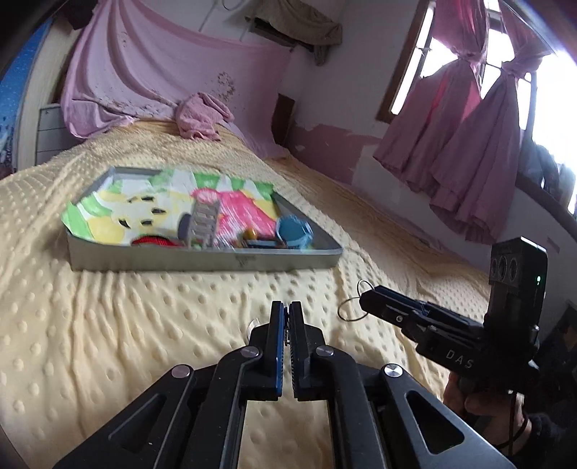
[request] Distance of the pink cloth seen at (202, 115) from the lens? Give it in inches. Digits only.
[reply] 38.8
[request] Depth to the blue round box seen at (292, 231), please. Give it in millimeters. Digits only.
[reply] 321
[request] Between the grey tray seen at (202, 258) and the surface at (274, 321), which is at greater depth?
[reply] grey tray seen at (202, 258)
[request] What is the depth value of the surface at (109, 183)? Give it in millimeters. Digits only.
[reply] 266
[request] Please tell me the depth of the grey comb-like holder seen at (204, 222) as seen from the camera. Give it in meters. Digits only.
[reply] 0.213
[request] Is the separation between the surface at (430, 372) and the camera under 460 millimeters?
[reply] yes
